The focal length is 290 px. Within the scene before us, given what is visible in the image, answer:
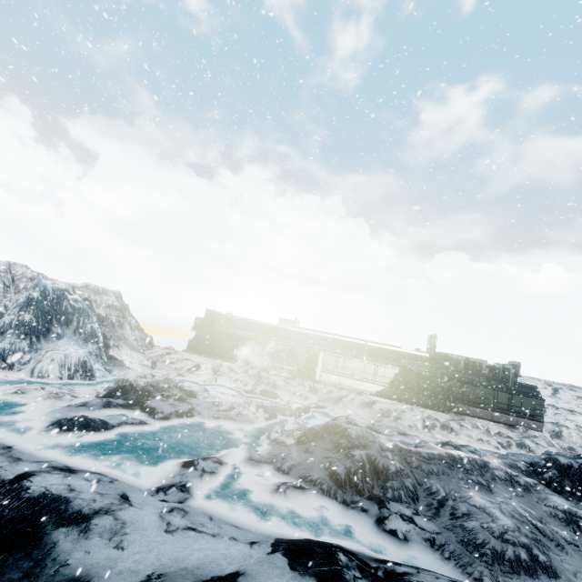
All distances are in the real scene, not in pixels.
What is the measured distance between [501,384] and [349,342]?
13.3 metres

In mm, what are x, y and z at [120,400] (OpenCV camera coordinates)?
(-8070, 5187, 13773)

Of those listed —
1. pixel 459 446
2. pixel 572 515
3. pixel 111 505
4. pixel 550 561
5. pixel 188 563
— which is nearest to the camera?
pixel 188 563

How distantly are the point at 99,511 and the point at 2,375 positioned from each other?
1349 centimetres

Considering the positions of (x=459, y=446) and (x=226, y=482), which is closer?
(x=226, y=482)

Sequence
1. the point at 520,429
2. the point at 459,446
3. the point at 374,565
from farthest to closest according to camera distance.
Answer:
1. the point at 520,429
2. the point at 459,446
3. the point at 374,565

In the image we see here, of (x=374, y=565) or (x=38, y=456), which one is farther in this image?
(x=38, y=456)

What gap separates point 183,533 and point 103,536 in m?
1.51

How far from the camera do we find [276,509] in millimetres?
8516

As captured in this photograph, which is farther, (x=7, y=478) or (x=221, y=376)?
(x=221, y=376)

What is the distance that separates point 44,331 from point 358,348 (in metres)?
25.3

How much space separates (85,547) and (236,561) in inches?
110

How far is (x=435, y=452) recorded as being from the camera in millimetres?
11531

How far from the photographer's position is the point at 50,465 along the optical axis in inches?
309

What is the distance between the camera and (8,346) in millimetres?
16641

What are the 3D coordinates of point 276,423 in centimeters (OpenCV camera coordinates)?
(-79, 742, 1631)

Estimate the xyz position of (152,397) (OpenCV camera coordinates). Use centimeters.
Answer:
(-694, 535, 1456)

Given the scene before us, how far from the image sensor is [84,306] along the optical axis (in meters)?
22.6

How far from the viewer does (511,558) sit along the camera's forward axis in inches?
286

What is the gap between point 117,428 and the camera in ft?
37.0

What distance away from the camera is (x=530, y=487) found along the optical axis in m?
11.2

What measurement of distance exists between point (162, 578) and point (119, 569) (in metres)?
0.78

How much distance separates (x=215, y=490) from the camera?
8.86 meters
